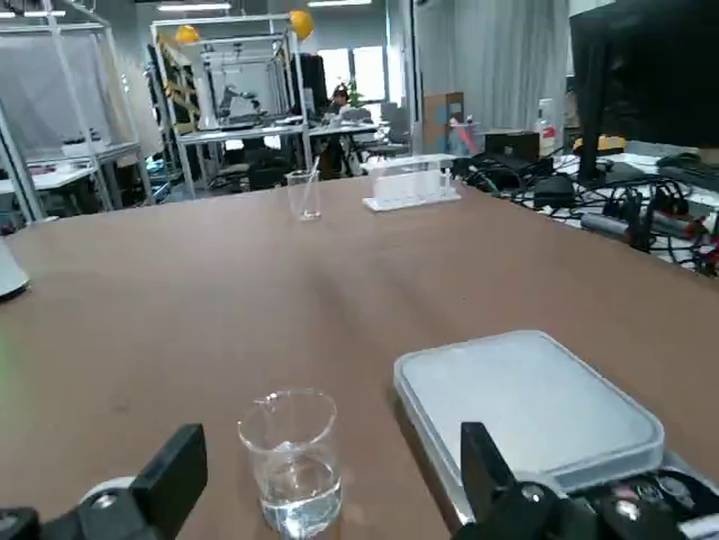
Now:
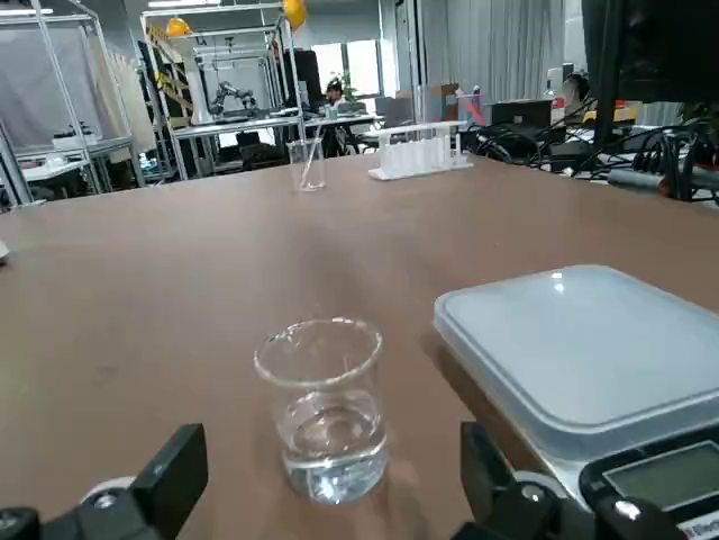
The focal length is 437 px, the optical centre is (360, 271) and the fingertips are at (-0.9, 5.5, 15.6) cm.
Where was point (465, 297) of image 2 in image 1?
[420, 360]
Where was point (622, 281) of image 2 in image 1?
[552, 350]
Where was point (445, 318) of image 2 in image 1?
[401, 380]
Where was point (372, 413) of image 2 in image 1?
[332, 464]
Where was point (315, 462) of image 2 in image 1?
[282, 505]
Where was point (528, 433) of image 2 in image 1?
[448, 488]
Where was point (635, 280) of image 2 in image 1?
[563, 349]
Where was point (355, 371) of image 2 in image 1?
[316, 438]
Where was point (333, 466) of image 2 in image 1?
[297, 508]
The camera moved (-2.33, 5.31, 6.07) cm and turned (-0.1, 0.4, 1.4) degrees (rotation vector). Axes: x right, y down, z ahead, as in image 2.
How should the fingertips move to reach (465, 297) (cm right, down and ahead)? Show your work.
Match in image 1: (420, 360)
Lens distortion: small
Without the rotation = (420, 360) rotated by (0.1, -0.4, -1.4) degrees = (419, 358)
Parallax in y = 358 - 297 = 61 px
Pixels from centre = 358 - 271 = 87 px
Depth = (focal length * move down - pixels from centre * move ahead) / parallax = (437 * 5.31 - 87 * 6.07) / 61 = (2320.47 - 528.09) / 61 = 1792.38 / 61 = 29.4 cm
Right of the camera = (x - centre x) * depth / focal length = (465 - 360) * 29.4 / 437 = 7.1 cm
Down from the camera = (y - centre y) * depth / focal length = (297 - 271) * 29.4 / 437 = 1.7 cm
From the fingertips = (right, down, depth) - fingertips = (7.1, 1.7, 29.4) - (-0.9, 5.5, 15.6) = (8.0, -3.8, 13.8) cm
Between the fingers? no
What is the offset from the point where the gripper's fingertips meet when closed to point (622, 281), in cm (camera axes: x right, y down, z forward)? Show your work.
Match in image 1: (552, 350)
Lens distortion: small
Without the rotation = (552, 350) rotated by (0.1, -0.4, -1.4) degrees = (550, 344)
Parallax in x = 550 - 622 = -72 px
Pixels from centre = 550 - 360 = 190 px
Depth = (focal length * move right - pixels from centre * move ahead) / parallax = (437 * (-2.33) - 190 * 6.07) / (-72) = (-1018.21 - 1153.3) / (-72) = -2171.51 / (-72) = 30.2 cm
Right of the camera ~ 18.3 cm
Down from the camera ~ 0.7 cm
From the fingertips = (right, down, depth) - fingertips = (18.3, 0.7, 30.2) - (-0.9, 5.5, 15.6) = (19.2, -4.8, 14.6) cm
Between the fingers? no
